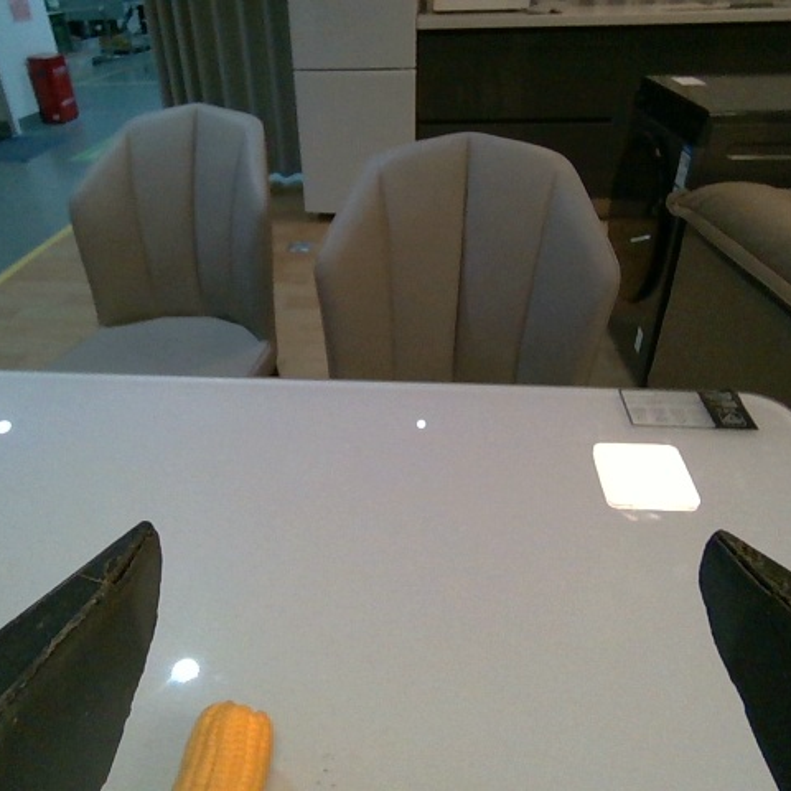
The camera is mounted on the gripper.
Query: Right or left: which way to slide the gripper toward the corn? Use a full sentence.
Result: Relative to the end effector, the corn falls on the left.
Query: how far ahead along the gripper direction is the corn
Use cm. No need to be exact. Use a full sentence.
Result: The along-axis distance from the fingertips to the corn works out to 15 cm.
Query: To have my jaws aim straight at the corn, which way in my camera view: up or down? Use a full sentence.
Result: In my own camera frame, to point at the corn I have to go down.
